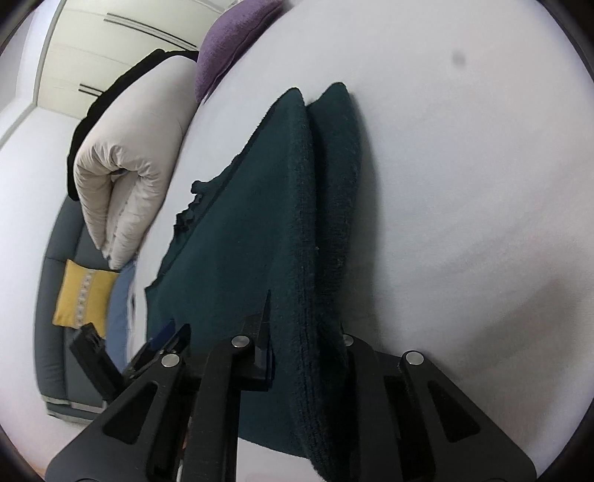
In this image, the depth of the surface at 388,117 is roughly 101 millimetres.
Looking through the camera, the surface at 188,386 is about 60 millimetres away.
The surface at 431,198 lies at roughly 78 millimetres from the camera.
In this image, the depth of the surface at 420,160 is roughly 84 millimetres.
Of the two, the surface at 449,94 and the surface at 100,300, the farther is the surface at 100,300.
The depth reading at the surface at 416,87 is 89 millimetres.
